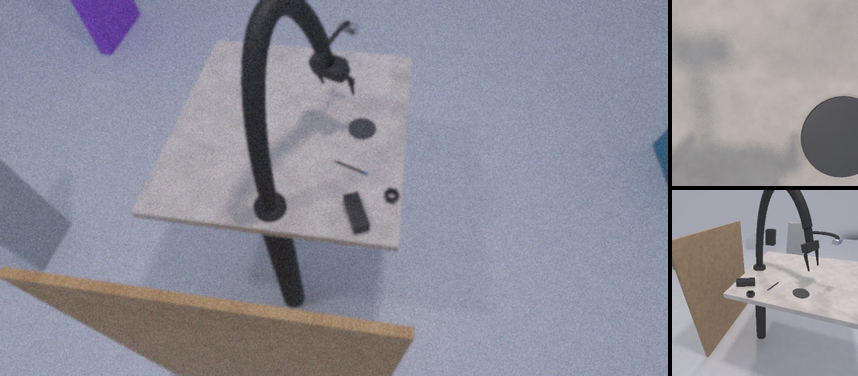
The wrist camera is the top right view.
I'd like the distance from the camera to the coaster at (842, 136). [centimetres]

27.1 centimetres

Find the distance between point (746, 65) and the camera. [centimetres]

25.6 centimetres

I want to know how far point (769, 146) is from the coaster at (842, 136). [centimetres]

7.9 centimetres

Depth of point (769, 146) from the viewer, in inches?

10.6 inches

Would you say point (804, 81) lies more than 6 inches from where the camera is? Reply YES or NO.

YES

